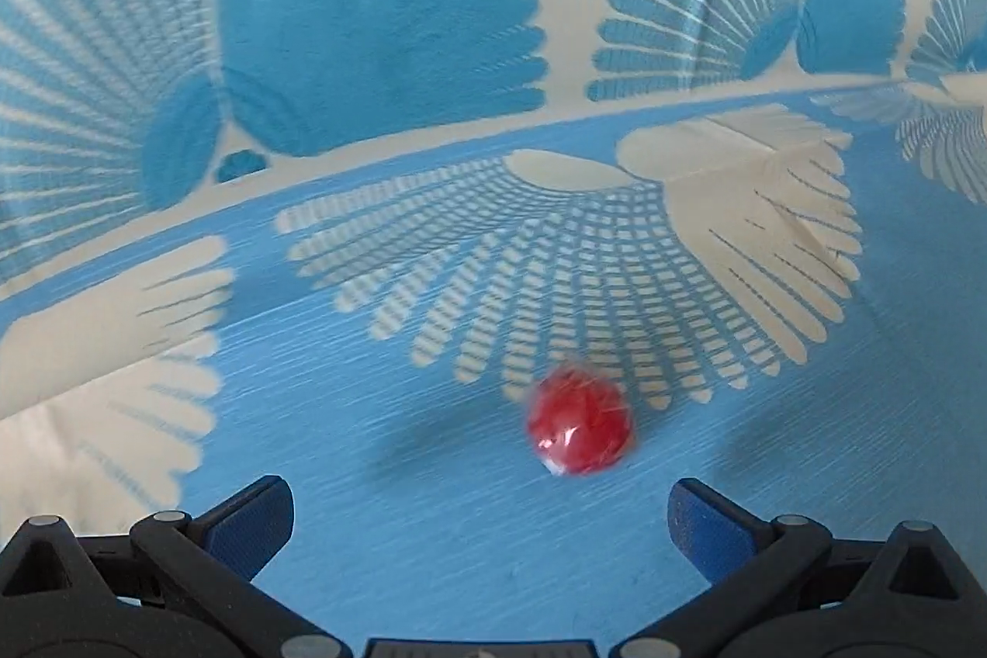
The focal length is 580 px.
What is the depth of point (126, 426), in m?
0.18
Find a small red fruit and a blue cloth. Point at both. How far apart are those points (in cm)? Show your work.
Small red fruit: pixel (580, 427), depth ≈ 15.5 cm
Blue cloth: pixel (424, 562), depth ≈ 15.7 cm
Gap in the image plane ≈ 5.9 cm
Depth gap = 15.7 - 15.5 = 0.2 cm
Straight-line distance = sqrt(gap in the image plane^2 + depth gap^2) = sqrt(5.9^2 + 0.2^2) = 5.9 cm
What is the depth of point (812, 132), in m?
0.26
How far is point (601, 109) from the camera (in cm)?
25.6
